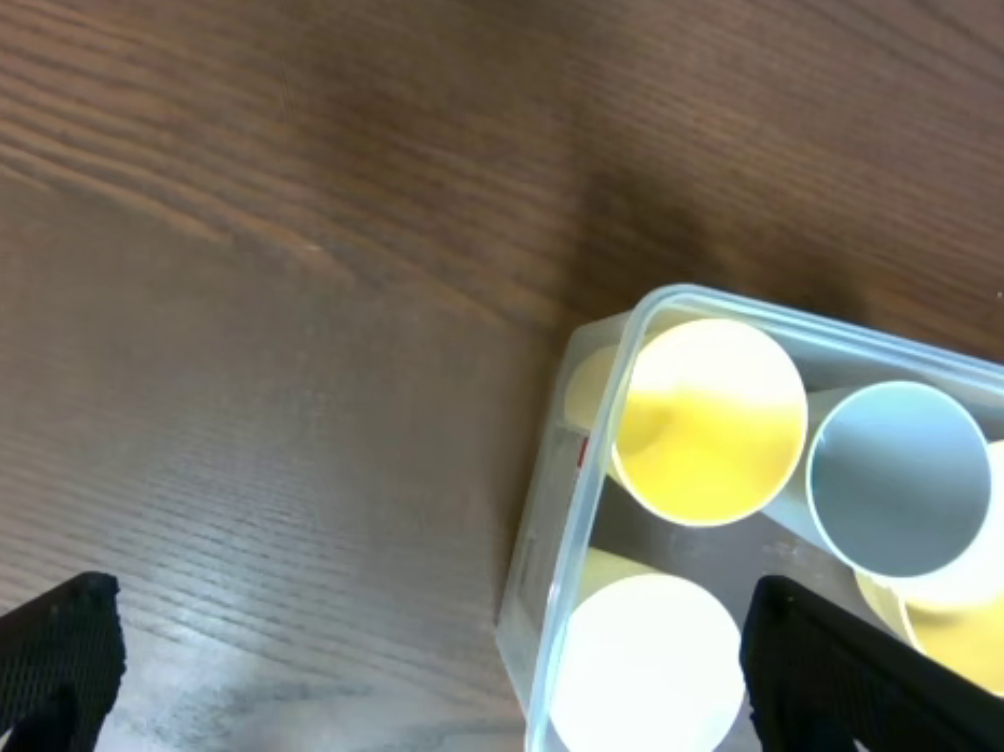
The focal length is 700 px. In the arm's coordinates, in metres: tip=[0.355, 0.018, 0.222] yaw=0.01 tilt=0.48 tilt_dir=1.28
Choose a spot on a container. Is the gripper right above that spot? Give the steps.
Container: pixel (582, 513)
Going straight down, the gripper lands at: (342, 439)
Offset right in the image ≈ 0.078 m
Offset up in the image ≈ -0.017 m
Image right, in the arm's axes = (cos(yaw), sin(yaw)) = (cos(0.01), sin(0.01)) = (1.000, 0.010)
Image up, in the arm's axes = (-sin(yaw), cos(yaw)) = (-0.010, 1.000)
Move = offset right × image right + offset up × image up = 0.078 × (1.000, 0.010) + (-0.017) × (-0.010, 1.000) = (0.078, -0.016) m
Goal = tip + move = (0.355, 0.018) + (0.078, -0.016) = (0.433, 0.002) m
Length of the move = √(0.078² + (-0.016)²) = 0.080 m
Lined up (within 0.02 m)? 0.080 ≥ 0.02, so no
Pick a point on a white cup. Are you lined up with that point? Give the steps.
White cup: pixel (649, 675)
Going straight down, the gripper lands at: (342, 439)
Offset right in the image ≈ 0.104 m
Offset up in the image ≈ -0.075 m
Image right, in the arm's axes = (cos(yaw), sin(yaw)) = (cos(0.01), sin(0.01)) = (1.000, 0.010)
Image up, in the arm's axes = (-sin(yaw), cos(yaw)) = (-0.010, 1.000)
Move = offset right × image right + offset up × image up = 0.104 × (1.000, 0.010) + (-0.075) × (-0.010, 1.000) = (0.105, -0.074) m
Goal = tip + move = (0.355, 0.018) + (0.105, -0.074) = (0.460, -0.056) m
Length of the move = √(0.105² + (-0.074)²) = 0.128 m
Lined up (within 0.02 m)? 0.128 ≥ 0.02, so no
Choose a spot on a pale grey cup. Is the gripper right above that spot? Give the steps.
Pale grey cup: pixel (884, 496)
Going straight down, the gripper lands at: (342, 439)
Offset right in the image ≈ 0.226 m
Offset up in the image ≈ -0.019 m
Image right, in the arm's axes = (cos(yaw), sin(yaw)) = (cos(0.01), sin(0.01)) = (1.000, 0.010)
Image up, in the arm's axes = (-sin(yaw), cos(yaw)) = (-0.010, 1.000)
Move = offset right × image right + offset up × image up = 0.226 × (1.000, 0.010) + (-0.019) × (-0.010, 1.000) = (0.226, -0.017) m
Goal = tip + move = (0.355, 0.018) + (0.226, -0.017) = (0.581, 0.001) m
Length of the move = √(0.226² + (-0.017)²) = 0.227 m
Lined up (within 0.02 m)? 0.227 ≥ 0.02, so no
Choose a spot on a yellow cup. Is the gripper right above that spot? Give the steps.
Yellow cup: pixel (712, 425)
Going straight down, the gripper lands at: (342, 439)
Offset right in the image ≈ 0.158 m
Offset up in the image ≈ 0.009 m
Image right, in the arm's axes = (cos(yaw), sin(yaw)) = (cos(0.01), sin(0.01)) = (1.000, 0.010)
Image up, in the arm's axes = (-sin(yaw), cos(yaw)) = (-0.010, 1.000)
Move = offset right × image right + offset up × image up = 0.158 × (1.000, 0.010) + 0.009 × (-0.010, 1.000) = (0.158, 0.011) m
Goal = tip + move = (0.355, 0.018) + (0.158, 0.011) = (0.513, 0.029) m
Length of the move = √(0.158² + 0.011²) = 0.158 m
Lined up (within 0.02 m)? 0.158 ≥ 0.02, so no
